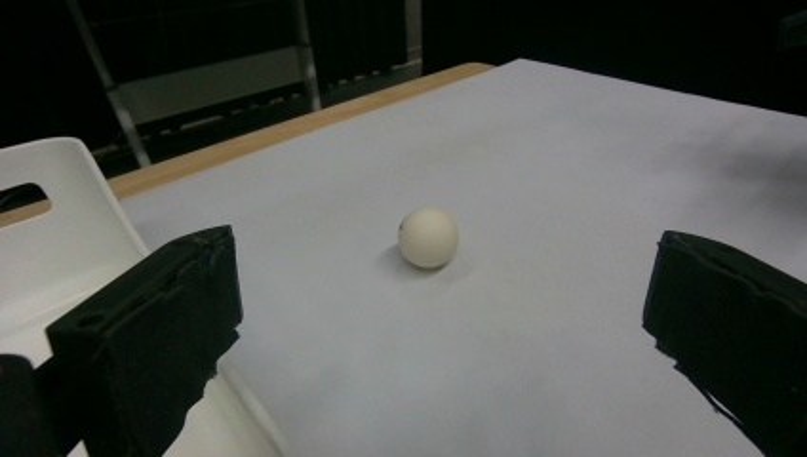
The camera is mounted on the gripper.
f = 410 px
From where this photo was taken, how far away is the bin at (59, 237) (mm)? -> That's 256mm.
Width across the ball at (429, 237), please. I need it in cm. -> Close to 3.8cm.
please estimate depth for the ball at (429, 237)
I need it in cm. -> The ball at (429, 237) sits about 25.8cm away.
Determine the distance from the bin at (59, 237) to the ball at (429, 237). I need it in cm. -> 23.1cm or so.
